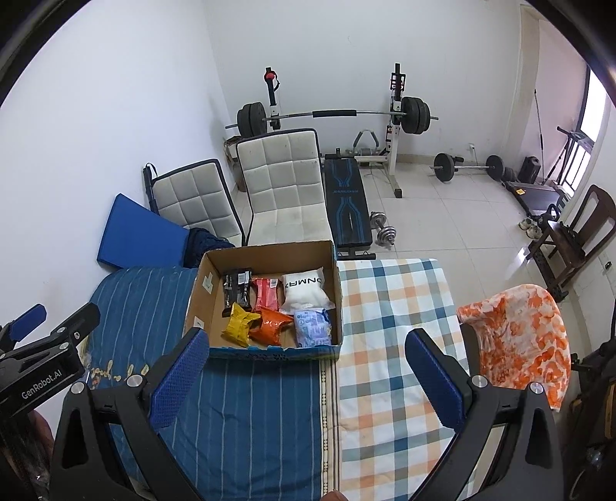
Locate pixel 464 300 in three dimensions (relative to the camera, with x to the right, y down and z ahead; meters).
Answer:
(0.969, 0.236, 1.216)

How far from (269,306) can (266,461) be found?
0.359 metres

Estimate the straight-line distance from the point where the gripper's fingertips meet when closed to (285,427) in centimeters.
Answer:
40.3

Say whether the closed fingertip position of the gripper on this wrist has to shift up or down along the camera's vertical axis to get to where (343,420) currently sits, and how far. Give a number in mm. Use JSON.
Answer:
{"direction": "down", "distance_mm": 281}

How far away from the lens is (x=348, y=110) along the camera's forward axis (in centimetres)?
146.4

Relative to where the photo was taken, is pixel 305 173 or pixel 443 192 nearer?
pixel 305 173

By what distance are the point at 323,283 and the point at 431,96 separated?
6.817 feet

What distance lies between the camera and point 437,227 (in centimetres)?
157.8

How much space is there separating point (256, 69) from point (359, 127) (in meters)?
1.012

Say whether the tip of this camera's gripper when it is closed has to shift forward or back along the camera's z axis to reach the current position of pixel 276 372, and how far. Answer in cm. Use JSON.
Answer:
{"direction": "forward", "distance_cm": 34.0}

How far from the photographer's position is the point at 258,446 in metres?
0.371

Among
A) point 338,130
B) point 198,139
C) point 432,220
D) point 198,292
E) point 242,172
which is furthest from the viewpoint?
point 338,130

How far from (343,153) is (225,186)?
4.567 ft

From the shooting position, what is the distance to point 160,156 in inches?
38.24

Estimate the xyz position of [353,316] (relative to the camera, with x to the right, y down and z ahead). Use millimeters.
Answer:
(106, 126, 528)

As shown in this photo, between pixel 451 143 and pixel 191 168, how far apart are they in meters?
2.335

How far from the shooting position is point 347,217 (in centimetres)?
153.0

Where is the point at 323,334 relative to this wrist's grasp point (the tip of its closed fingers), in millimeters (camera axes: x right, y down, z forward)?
(33, 110, 333)

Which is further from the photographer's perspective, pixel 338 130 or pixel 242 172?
pixel 338 130

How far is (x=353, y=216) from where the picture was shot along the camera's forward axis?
1.531 meters

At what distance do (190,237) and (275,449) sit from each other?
0.963m

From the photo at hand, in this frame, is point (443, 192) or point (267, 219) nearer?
point (267, 219)

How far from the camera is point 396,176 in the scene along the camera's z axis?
198.5cm

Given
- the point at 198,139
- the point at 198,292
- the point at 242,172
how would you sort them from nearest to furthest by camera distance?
the point at 198,292, the point at 242,172, the point at 198,139

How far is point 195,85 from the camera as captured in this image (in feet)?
3.770

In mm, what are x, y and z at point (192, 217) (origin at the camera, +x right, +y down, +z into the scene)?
(-557, -216, 1047)

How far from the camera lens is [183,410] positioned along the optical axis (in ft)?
1.362
